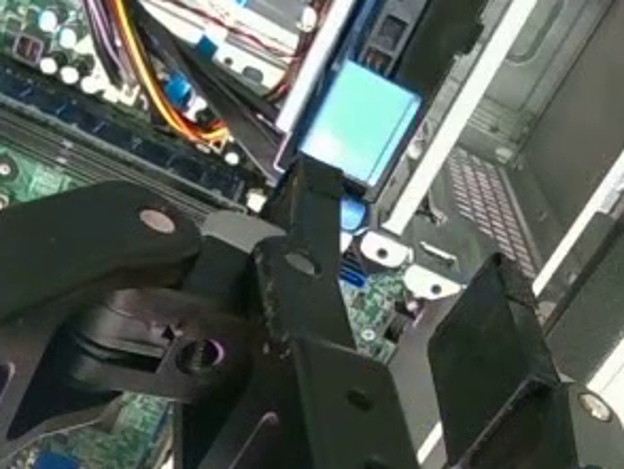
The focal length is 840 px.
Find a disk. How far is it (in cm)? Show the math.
Location: (359, 115)
Edges: (323, 104), (399, 145)
Size in the image = sqrt((399 - 323)**2 + (145 - 104)**2) = 86 px
Physical size ~ 2.2 cm
Depth = focal length * physical size / size in the image = 840 * 2.2 / 86 = 21.5 cm
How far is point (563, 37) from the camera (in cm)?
35.9
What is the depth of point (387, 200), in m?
0.234
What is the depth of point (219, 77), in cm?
30.1
